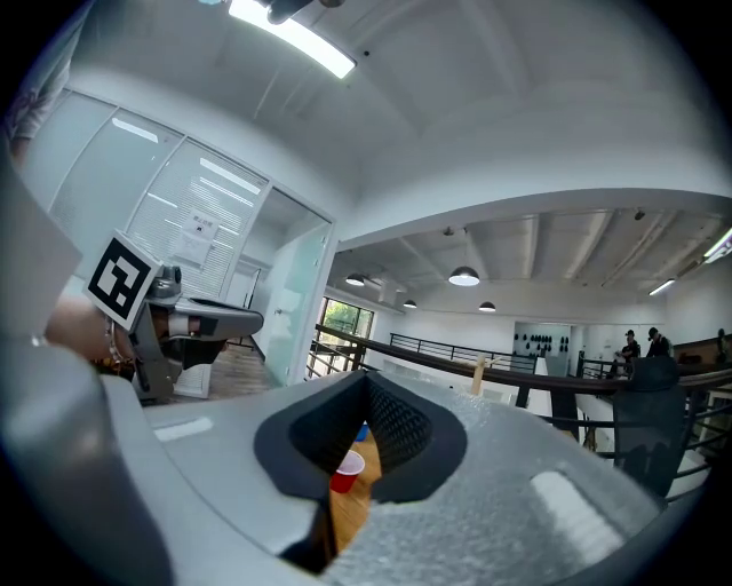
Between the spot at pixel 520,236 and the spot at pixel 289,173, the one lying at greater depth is the spot at pixel 520,236.
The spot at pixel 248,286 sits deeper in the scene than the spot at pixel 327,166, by 2.0 meters.
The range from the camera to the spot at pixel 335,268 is 5.6 meters.
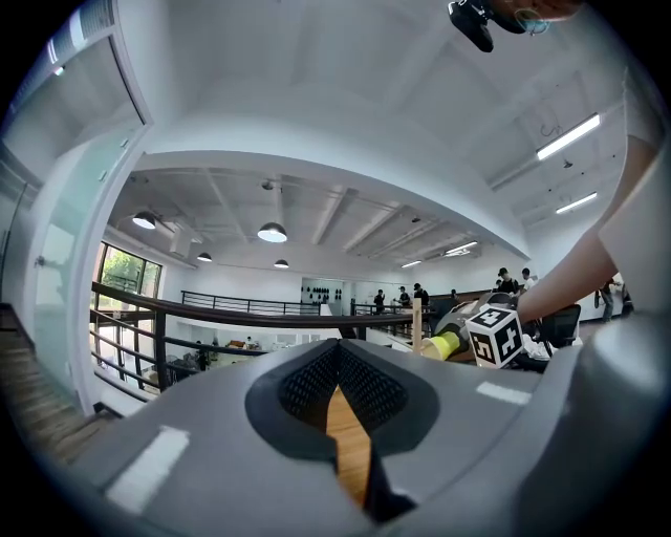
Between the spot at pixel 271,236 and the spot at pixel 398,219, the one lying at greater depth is the spot at pixel 398,219.
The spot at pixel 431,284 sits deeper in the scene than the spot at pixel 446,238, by 1.1 meters.
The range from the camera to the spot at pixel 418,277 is 6.9 meters.
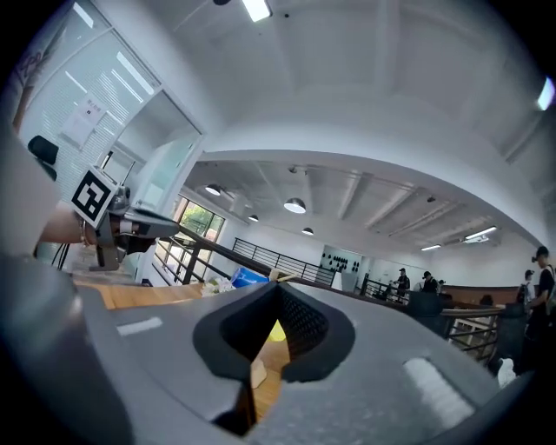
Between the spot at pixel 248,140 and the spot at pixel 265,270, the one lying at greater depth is the spot at pixel 248,140.
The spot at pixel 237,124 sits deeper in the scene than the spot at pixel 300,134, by 0.5 meters.
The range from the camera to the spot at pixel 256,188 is 5.7 meters.
